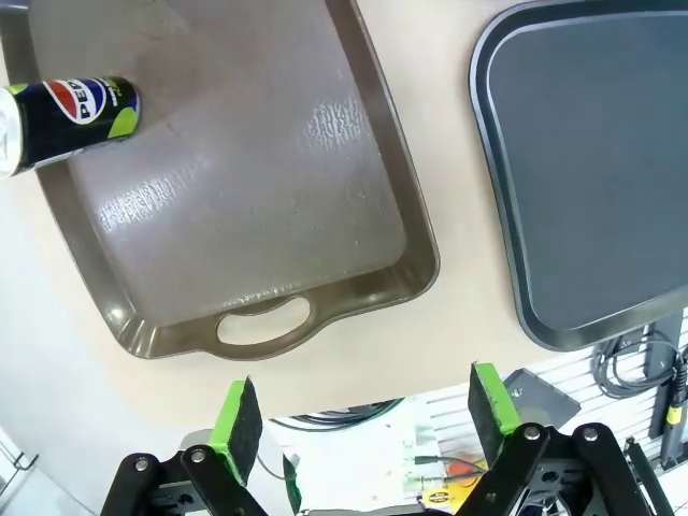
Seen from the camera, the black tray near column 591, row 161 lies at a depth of 9.0 inches.
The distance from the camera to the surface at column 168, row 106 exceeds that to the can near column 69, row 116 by 2.8 inches.
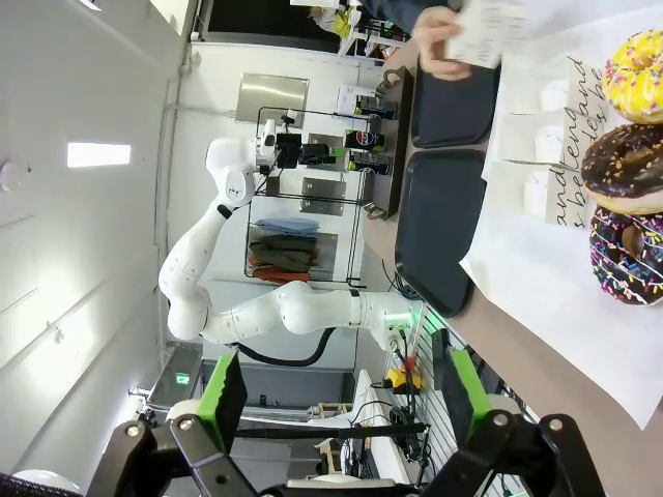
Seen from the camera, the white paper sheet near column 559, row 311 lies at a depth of 12.3 inches.
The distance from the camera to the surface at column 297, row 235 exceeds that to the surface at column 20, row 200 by 101.4 inches.
